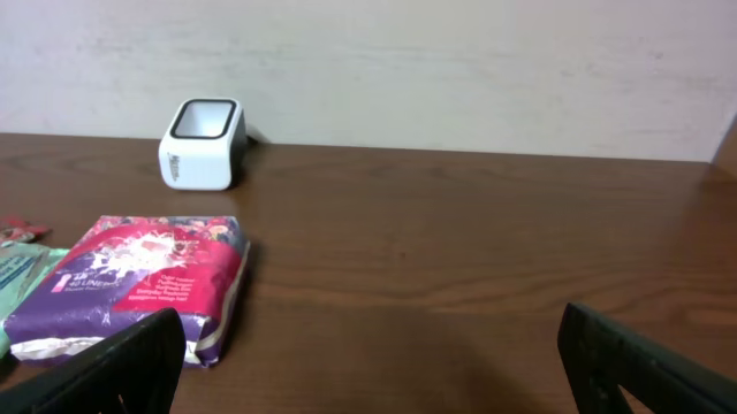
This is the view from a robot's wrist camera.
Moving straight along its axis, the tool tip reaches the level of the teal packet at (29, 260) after 186 millimeters.
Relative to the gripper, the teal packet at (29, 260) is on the left.
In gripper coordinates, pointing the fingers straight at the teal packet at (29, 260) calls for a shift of 279 millimeters to the left and 98 millimeters down.
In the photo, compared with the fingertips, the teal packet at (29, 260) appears higher.
